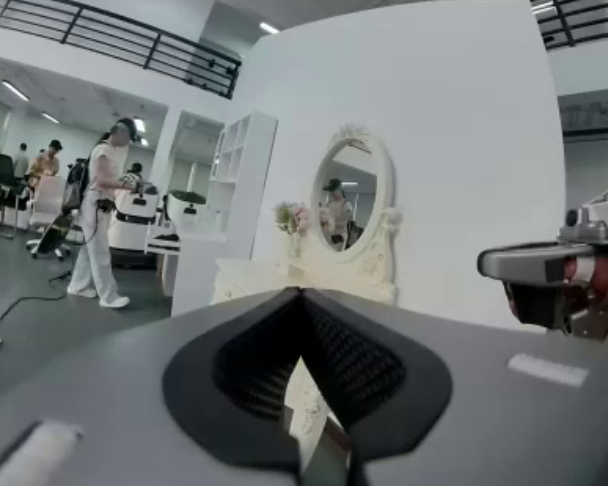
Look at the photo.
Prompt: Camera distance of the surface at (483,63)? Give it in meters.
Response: 0.612

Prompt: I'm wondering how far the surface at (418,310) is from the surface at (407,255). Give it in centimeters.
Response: 21.1

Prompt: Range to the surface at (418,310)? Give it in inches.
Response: 34.1

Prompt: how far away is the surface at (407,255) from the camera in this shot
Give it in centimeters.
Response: 91.6

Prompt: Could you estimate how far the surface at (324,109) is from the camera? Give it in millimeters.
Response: 1374

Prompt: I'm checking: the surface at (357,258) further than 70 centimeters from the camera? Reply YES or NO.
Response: YES

